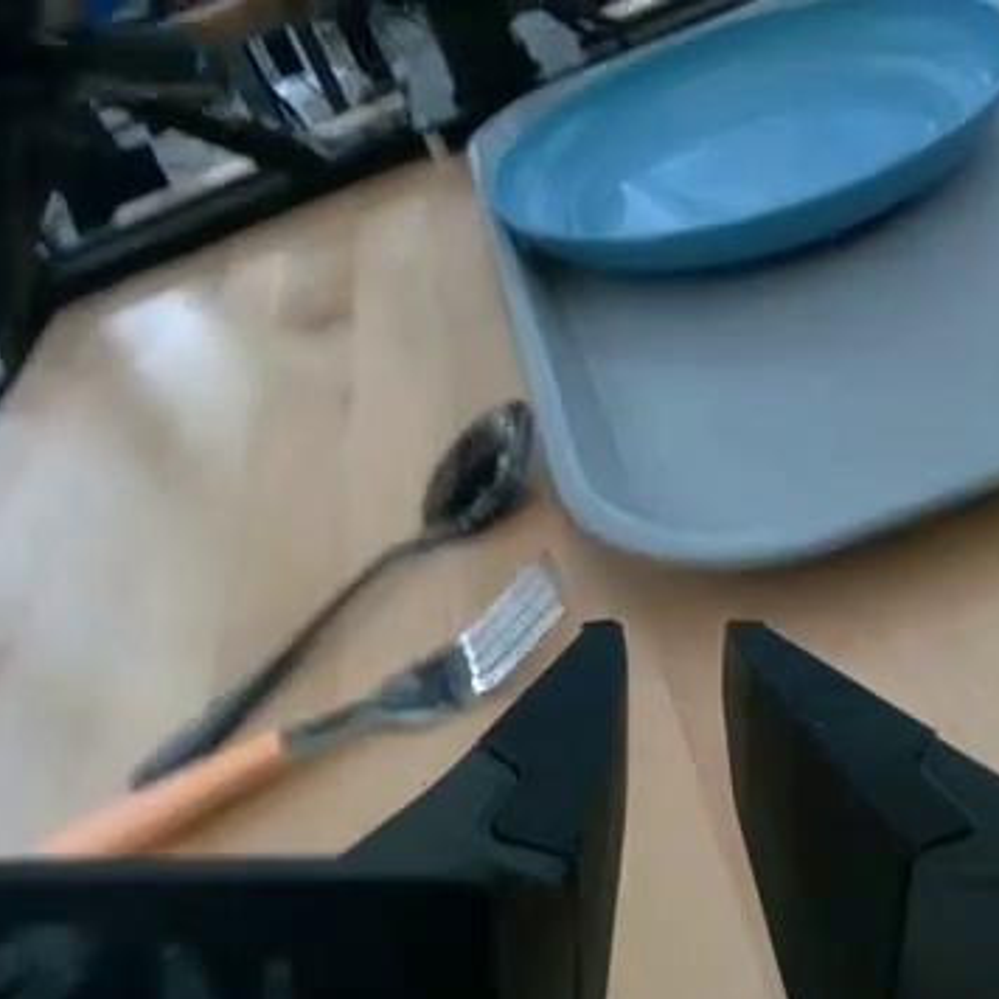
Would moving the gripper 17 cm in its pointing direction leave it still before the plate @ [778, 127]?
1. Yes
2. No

1. Yes

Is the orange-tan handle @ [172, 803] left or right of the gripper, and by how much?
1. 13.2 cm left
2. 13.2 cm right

1. 13.2 cm left

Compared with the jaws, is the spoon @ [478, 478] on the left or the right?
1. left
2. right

1. left

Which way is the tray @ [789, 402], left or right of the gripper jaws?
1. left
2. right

2. right

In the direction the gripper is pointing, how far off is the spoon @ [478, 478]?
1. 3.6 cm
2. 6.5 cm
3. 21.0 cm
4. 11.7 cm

3. 21.0 cm

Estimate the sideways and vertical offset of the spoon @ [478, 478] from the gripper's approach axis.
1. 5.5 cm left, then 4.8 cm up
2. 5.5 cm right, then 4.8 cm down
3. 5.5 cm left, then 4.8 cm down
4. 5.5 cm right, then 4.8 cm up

3. 5.5 cm left, then 4.8 cm down

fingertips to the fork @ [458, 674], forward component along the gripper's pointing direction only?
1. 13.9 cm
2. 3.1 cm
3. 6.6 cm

1. 13.9 cm

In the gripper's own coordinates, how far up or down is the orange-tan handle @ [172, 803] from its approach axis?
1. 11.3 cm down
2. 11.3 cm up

1. 11.3 cm down

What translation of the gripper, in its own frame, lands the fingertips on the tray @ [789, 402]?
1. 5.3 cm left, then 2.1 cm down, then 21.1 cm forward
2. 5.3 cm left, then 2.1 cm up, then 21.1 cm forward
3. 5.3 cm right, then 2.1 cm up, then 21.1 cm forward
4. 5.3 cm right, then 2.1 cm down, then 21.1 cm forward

4. 5.3 cm right, then 2.1 cm down, then 21.1 cm forward

